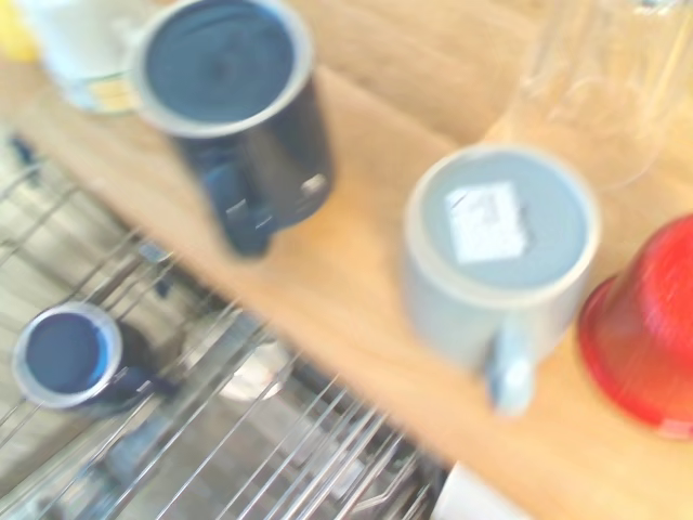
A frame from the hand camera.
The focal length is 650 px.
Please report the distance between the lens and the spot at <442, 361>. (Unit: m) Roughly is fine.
0.36
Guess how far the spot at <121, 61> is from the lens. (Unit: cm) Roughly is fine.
45
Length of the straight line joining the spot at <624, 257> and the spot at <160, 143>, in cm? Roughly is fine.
31
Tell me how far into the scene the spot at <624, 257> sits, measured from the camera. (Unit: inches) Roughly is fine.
15
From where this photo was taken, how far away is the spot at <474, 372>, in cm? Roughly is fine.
36
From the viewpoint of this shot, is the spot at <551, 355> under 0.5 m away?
Yes.
